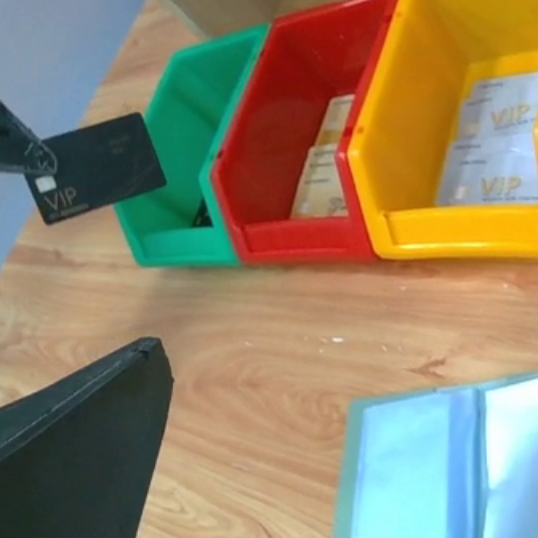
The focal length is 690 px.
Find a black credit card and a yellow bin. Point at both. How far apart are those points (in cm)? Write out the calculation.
Black credit card: at (111, 172), depth ≈ 45.6 cm
Yellow bin: at (503, 15), depth ≈ 43.3 cm
Difference across the image ≈ 27.4 cm
Depth difference = 45.6 - 43.3 = 2.3 cm
Distance = √(difference across the image² + depth difference²) = √(27.4² + 2.3²) = 27.5 cm
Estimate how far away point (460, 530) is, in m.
0.329
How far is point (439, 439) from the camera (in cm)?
35.8
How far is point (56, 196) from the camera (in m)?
0.446
